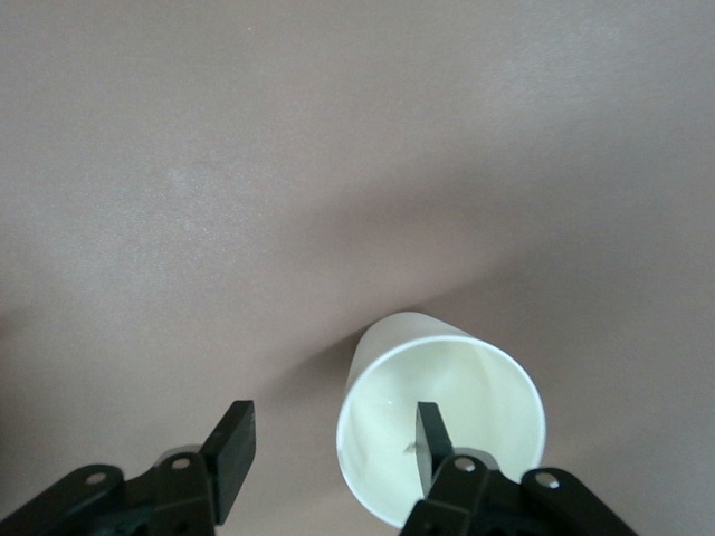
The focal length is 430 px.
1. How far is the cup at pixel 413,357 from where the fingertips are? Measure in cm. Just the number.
8.4
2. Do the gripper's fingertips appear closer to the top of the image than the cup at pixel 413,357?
no
